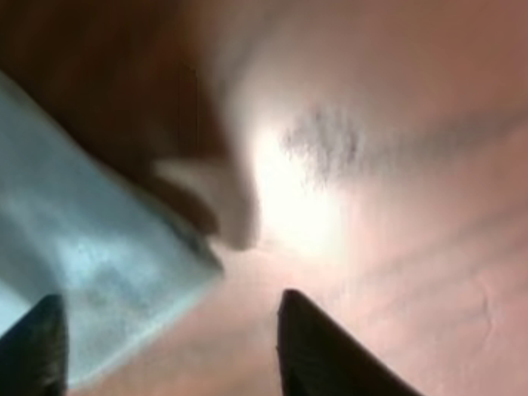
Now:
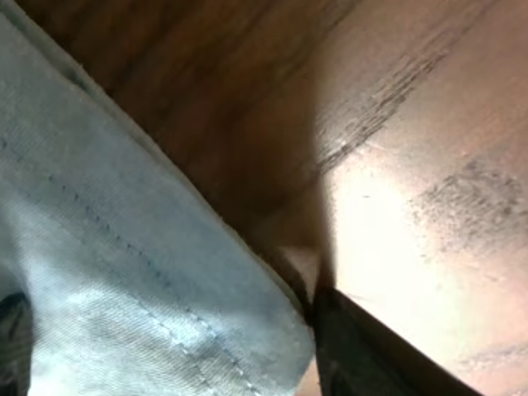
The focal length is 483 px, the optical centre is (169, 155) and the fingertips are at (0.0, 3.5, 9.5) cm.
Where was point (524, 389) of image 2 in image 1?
[387, 313]
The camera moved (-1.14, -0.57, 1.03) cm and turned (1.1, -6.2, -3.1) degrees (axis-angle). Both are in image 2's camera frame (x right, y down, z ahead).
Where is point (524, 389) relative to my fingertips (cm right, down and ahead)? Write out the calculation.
In image 1: (387, 313)
Lens distortion: small
With the camera's turn undone = (387, 313) rotated by (-1.1, 6.2, 3.1) degrees = (445, 346)
Parallax in x = 445 - 524 = -79 px
Pixels from centre = 445 - 169 = 276 px
Depth = (focal length × move right - pixels from centre × move ahead) / parallax = (483 × (-1.14) - 276 × 1.03) / (-79) = (-550.62 - 284.28) / (-79) = -834.9 / (-79) = 10.6 cm
Right of the camera = (x - centre x) × depth / focal length = (524 - 169) × 10.6 / 483 = 7.8 cm
Down from the camera = (y - centre y) × depth / focal length = (389 - 155) × 10.6 / 483 = 5.1 cm
From the fingertips = (right, down, depth) - fingertips = (7.8, 5.1, 10.6) - (0.0, 3.5, 9.5) = (7.8, 1.6, 1.1) cm
If I closed now, would that point be between the fingertips? no
